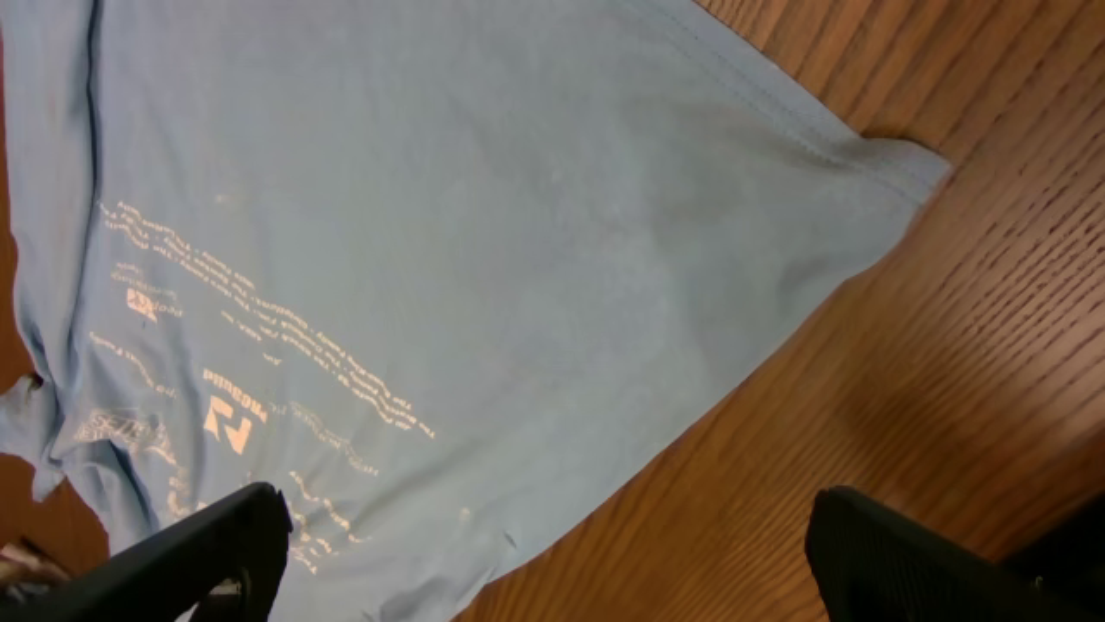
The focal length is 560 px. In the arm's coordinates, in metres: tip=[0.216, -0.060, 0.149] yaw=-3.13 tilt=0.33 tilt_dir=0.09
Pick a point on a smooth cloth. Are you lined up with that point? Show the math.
Smooth cloth: pixel (432, 234)
Where the gripper would land: (677, 234)
Error right in the image ≈ -0.115 m
Error up in the image ≈ -0.014 m
Image right, in the arm's axes = (cos(yaw), sin(yaw)) = (cos(-3.13), sin(-3.13)) = (-1.000, -0.012)
Image up, in the arm's axes = (-sin(yaw), cos(yaw)) = (0.012, -1.000)
Move = error right * image right + error up * image up = -0.115 * (-1.000, -0.012) + (-0.014) * (0.012, -1.000) = (0.115, 0.015) m
Target = tip + move = (0.216, -0.060) + (0.115, 0.015) = (0.331, -0.045) m
Distance to move = sqrt(0.115^2 + 0.015^2) = 0.116 m
Lined up (within 0.02 m)? 0.116 >= 0.02, so no
